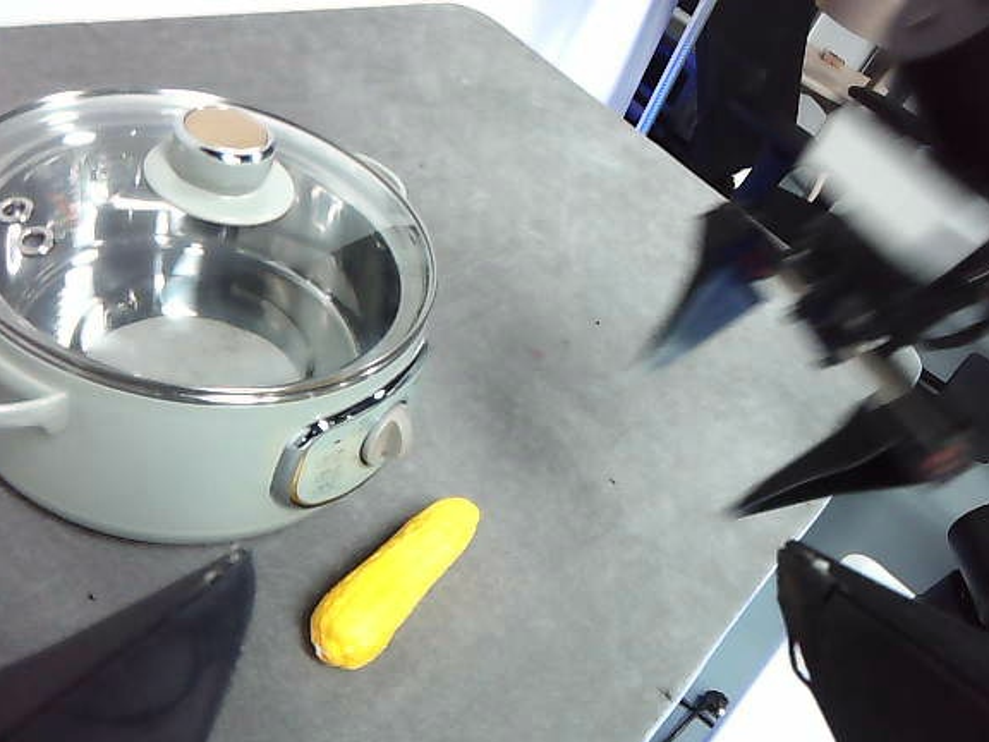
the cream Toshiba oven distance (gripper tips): not in this picture
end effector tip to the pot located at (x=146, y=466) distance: 11 inches
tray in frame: nope
